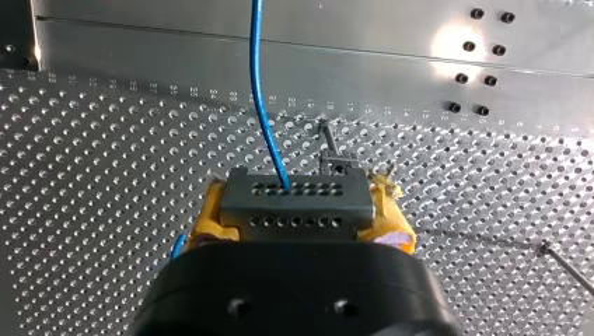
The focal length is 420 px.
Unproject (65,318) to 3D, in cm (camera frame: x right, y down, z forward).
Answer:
(-29.1, 17.3, 52.7)

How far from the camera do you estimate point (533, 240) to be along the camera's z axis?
0.50m

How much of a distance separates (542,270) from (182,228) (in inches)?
17.12

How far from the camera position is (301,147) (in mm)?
455

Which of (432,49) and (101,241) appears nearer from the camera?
(432,49)

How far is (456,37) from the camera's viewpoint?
418mm

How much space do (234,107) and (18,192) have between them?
259 mm

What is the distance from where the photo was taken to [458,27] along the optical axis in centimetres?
41.4

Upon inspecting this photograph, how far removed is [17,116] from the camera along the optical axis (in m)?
0.44

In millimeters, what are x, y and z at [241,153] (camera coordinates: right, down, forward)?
(-62, -29, 456)

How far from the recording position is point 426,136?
45.4 centimetres

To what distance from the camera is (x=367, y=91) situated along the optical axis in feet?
1.43

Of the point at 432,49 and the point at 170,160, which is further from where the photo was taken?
the point at 170,160

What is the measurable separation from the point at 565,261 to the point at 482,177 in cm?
13.3

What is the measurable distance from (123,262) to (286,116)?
10.26 inches

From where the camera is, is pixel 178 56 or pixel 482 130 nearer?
pixel 178 56

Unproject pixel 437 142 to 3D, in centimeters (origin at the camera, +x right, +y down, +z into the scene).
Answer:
(15.1, -4.1, 45.7)

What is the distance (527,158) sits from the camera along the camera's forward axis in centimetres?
46.4

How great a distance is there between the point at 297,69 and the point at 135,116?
17.6cm

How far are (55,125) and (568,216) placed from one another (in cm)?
57.6

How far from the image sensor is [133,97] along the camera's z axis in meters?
0.43
